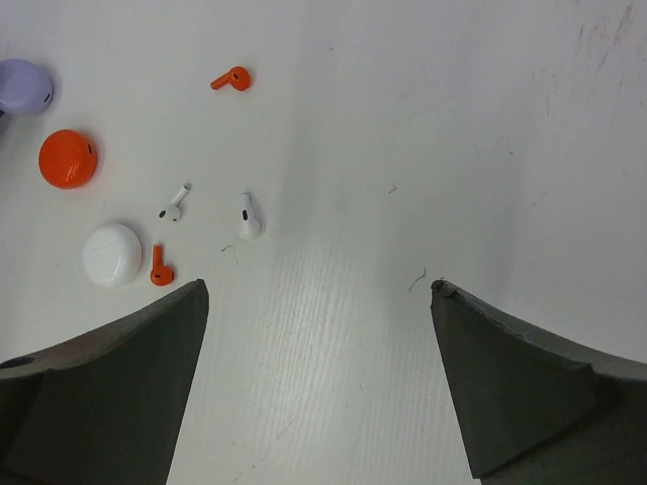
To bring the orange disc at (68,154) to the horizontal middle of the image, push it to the right.
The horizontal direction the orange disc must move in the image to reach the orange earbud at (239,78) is right.
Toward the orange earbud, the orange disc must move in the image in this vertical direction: up.
